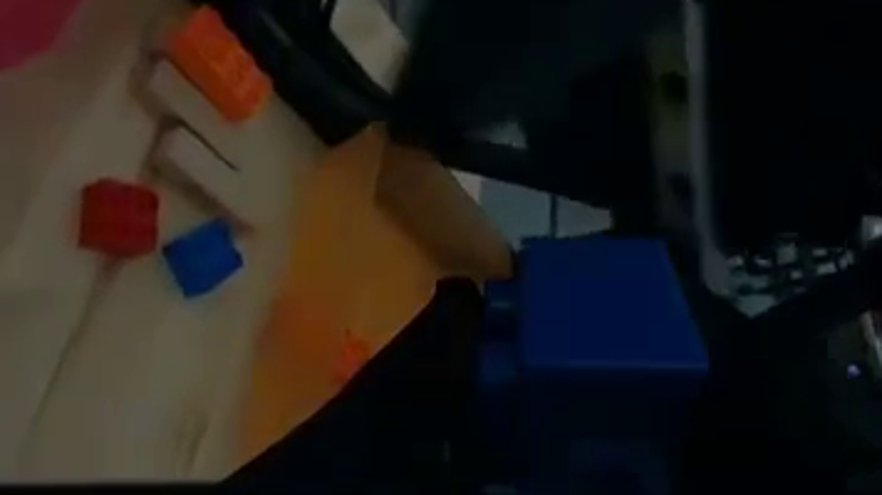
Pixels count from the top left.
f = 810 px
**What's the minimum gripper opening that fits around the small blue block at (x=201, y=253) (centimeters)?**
3.5 centimeters

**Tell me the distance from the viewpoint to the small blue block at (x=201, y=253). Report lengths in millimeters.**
435 millimeters

